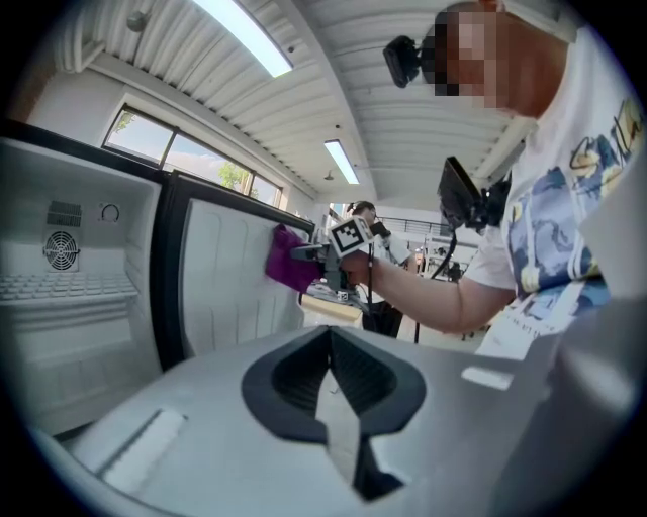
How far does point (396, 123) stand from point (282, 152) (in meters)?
2.023

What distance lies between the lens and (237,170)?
2.440 metres

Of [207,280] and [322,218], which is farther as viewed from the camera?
[322,218]

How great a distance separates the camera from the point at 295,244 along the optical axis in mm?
359

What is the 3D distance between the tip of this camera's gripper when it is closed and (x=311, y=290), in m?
1.298

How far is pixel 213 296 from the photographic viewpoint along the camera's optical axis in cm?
21.5

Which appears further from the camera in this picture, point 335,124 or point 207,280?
point 335,124

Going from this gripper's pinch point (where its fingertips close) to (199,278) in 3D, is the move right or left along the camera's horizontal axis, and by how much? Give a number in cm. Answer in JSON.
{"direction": "left", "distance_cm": 19.9}

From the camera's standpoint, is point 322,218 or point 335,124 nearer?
point 335,124

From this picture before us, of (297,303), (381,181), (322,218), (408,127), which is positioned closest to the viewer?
(297,303)

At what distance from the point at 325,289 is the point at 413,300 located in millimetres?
1164

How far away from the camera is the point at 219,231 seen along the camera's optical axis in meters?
0.215

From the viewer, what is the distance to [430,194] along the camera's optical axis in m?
2.937

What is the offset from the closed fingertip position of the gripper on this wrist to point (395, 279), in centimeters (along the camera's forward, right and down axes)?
(18.5, 13.5, 0.0)

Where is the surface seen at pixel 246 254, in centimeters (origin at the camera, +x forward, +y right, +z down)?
(27.2, -15.3, 0.3)

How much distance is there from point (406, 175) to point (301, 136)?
1982 mm

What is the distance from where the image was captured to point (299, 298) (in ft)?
1.432

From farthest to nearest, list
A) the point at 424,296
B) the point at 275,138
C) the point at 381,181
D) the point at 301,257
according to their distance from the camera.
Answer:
the point at 381,181
the point at 275,138
the point at 301,257
the point at 424,296

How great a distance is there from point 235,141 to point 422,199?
13.259 feet

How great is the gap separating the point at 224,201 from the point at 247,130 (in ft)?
8.932

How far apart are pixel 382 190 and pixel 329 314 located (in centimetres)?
333.1

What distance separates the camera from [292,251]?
0.354m

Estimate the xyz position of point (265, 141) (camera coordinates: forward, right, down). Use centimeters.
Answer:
(218.1, -104.9, -192.8)

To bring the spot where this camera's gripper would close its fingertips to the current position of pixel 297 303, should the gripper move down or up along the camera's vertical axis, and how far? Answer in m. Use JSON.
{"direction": "down", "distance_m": 0.094}

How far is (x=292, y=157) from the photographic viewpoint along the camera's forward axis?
262.1 cm

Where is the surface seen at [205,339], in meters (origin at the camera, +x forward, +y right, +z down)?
(0.199, -0.205, 0.148)

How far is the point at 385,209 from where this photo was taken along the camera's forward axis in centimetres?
395.8
